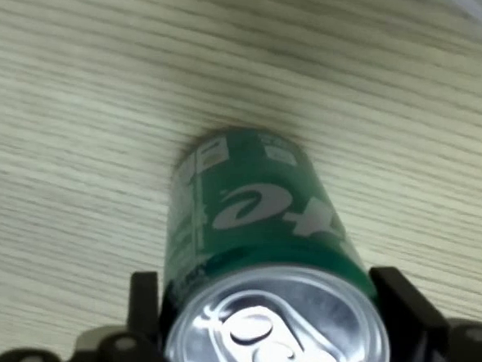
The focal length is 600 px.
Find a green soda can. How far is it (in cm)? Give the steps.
Pixel: (278, 332)
Opposite edges: (169, 332), (349, 242)
Size in the image = √((349 − 169)² + (332 − 242)²) = 201 px
Physical size ≈ 4.9 cm
Distance from the camera = focal length × physical size ÷ size in the image = 600 × 4.9 ÷ 201 = 14.6 cm
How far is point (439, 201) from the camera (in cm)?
23.6
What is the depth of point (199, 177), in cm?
19.1
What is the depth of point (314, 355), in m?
0.144
